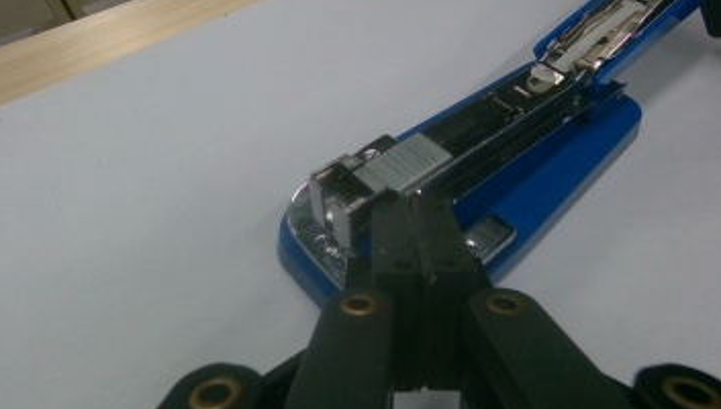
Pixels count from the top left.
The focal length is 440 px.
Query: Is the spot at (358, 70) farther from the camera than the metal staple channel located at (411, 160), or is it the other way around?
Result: The spot at (358, 70)
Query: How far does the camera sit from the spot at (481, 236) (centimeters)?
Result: About 11.5 cm
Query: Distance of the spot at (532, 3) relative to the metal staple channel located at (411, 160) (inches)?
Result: About 6.6 in
